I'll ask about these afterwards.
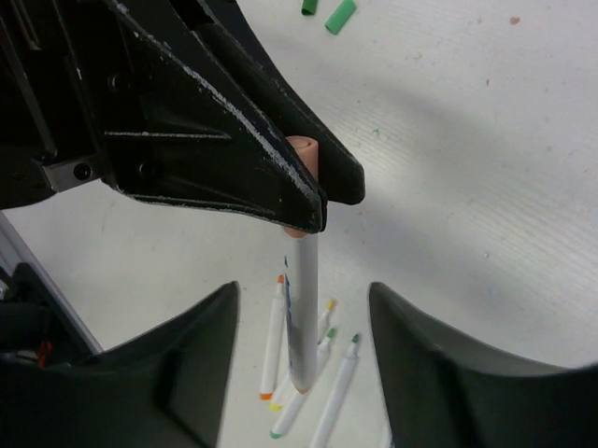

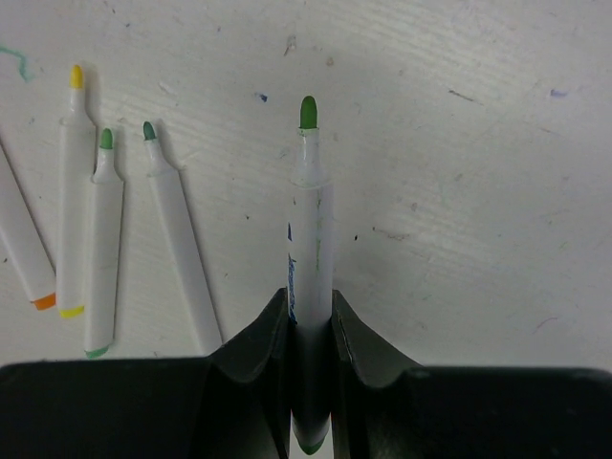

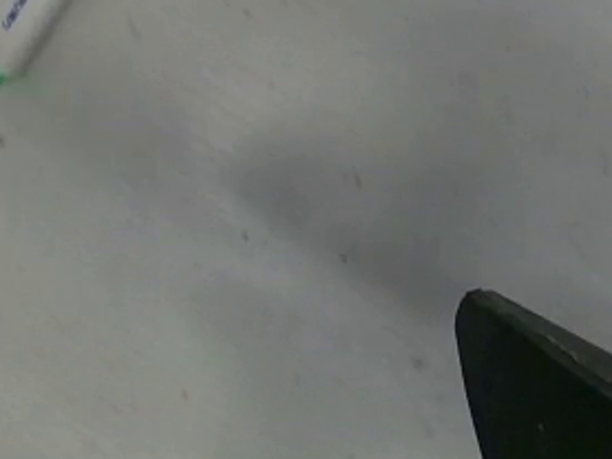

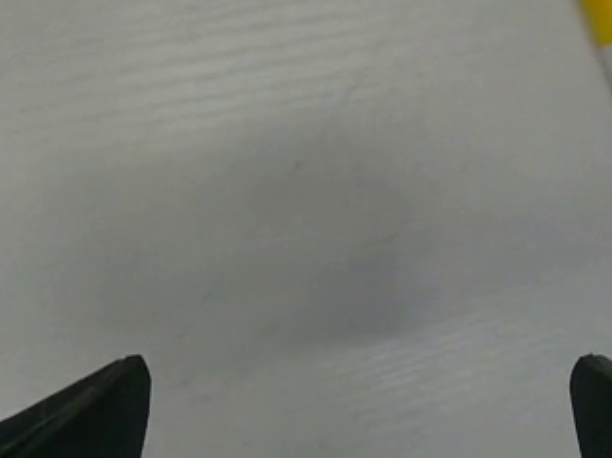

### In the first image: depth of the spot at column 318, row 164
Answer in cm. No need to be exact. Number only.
11

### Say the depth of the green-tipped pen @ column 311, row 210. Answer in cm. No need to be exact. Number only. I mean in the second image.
10

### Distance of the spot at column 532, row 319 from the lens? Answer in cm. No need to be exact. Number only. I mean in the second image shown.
17

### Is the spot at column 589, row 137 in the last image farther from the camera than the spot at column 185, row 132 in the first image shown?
yes

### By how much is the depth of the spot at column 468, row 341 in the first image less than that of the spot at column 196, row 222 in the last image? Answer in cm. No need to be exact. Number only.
13

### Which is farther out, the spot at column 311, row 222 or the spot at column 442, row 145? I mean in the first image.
spot at column 442, row 145

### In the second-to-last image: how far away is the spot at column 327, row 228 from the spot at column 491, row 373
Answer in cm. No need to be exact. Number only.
7

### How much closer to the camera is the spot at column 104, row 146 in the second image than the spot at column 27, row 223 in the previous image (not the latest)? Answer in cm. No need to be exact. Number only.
7

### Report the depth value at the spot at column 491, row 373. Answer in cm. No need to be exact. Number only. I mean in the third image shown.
14

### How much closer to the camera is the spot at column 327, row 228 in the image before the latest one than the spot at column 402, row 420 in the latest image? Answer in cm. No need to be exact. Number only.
3

